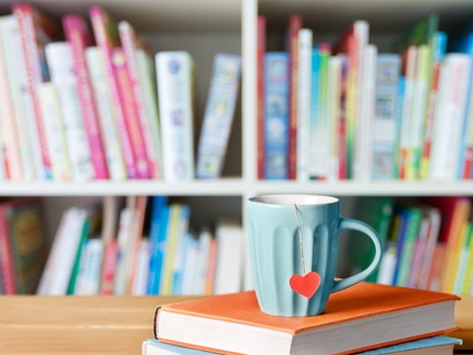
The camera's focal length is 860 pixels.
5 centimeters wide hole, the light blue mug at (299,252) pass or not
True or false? False.
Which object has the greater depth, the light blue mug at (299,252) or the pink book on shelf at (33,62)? pink book on shelf
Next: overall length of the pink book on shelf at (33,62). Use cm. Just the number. 25.9
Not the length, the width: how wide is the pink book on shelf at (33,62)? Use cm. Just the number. 2.4
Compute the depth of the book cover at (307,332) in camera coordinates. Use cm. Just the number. 69.8
